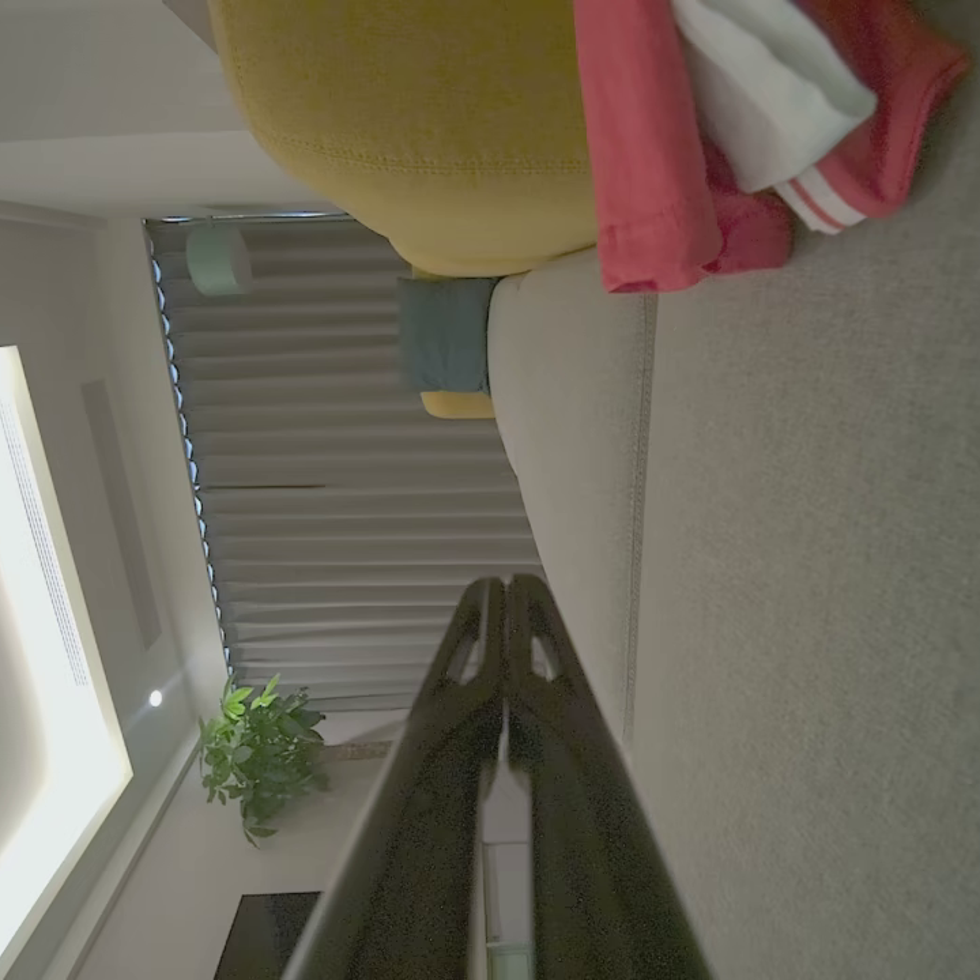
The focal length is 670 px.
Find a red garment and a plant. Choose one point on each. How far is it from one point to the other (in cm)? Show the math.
Red garment: at (683, 229), depth ≈ 17.7 cm
Plant: at (260, 743), depth ≈ 346.9 cm
Difference across the image ≈ 171.1 cm
Depth difference = 346.9 - 17.7 = 329.2 cm
Straight-line distance = √(difference across the image² + depth difference²) = √(171.1² + 329.2²) = 371.0 cm
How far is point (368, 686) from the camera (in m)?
4.407
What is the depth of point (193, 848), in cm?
338.2
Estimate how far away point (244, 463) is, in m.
3.853
